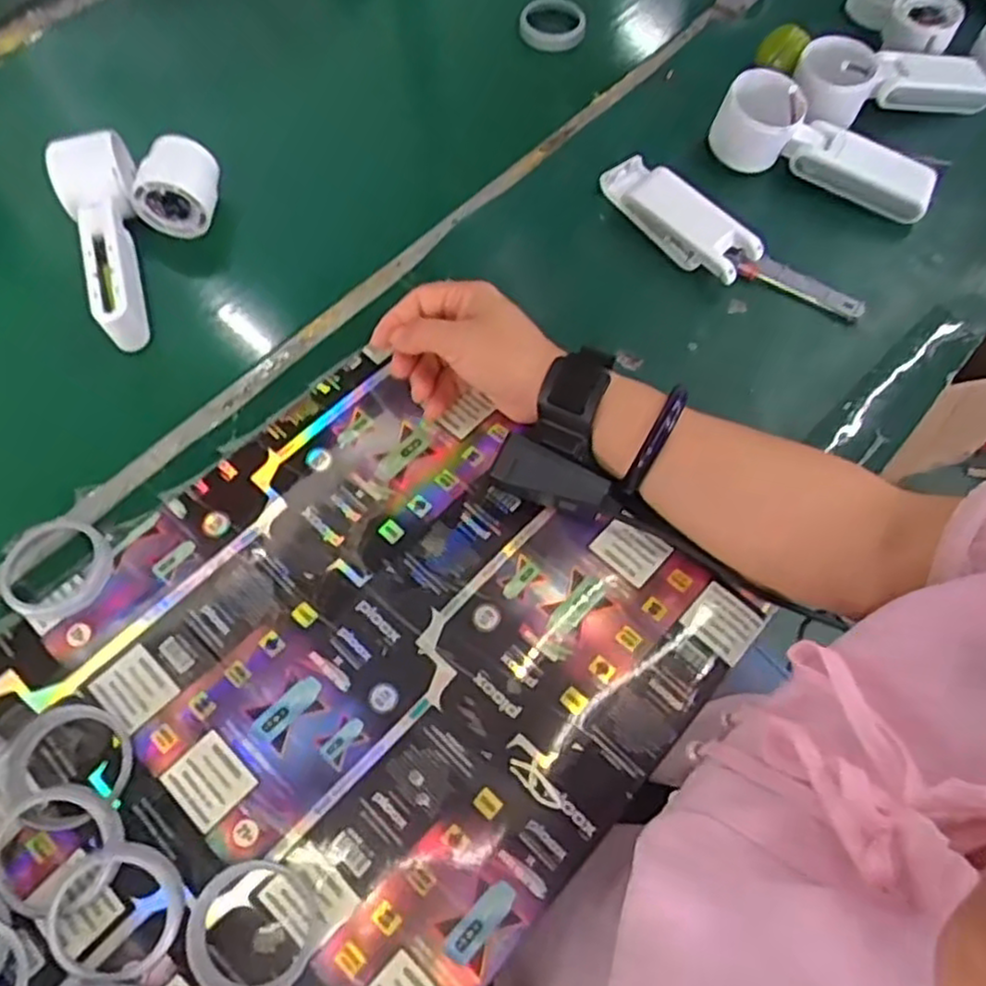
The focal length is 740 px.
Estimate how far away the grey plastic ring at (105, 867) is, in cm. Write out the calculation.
Edge pixels: (45, 915), (184, 915)
Real span ≈ 6.5 cm
Apparent span = 184 - 45 = 139 px
Depth = focal length × real span / apparent span = 740 × 6.5 / 139 = 34.6 cm
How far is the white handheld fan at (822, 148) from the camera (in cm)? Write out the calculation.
Edge pixels: (717, 109), (937, 179)
Real span ≈ 17.5 cm
Apparent span = √((937 - 717)² + (179 - 109)²) = 231 px
Depth = focal length × real span / apparent span = 740 × 17.5 / 231 = 56.1 cm
